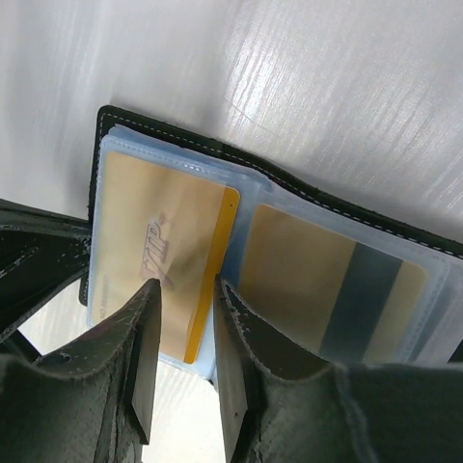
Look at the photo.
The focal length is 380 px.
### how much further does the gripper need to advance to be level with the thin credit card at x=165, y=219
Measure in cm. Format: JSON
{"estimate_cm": 1.8}

